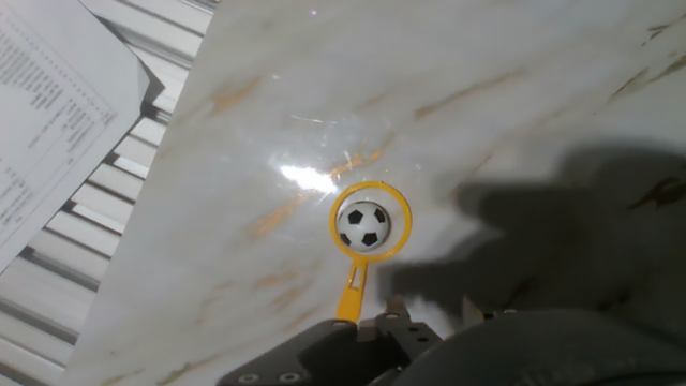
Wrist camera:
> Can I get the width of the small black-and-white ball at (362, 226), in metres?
0.036 meters
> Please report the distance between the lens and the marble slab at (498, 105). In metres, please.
0.351 meters
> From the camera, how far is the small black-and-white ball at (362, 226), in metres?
0.323 meters
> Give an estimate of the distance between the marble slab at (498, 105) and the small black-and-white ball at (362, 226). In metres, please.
0.134 meters
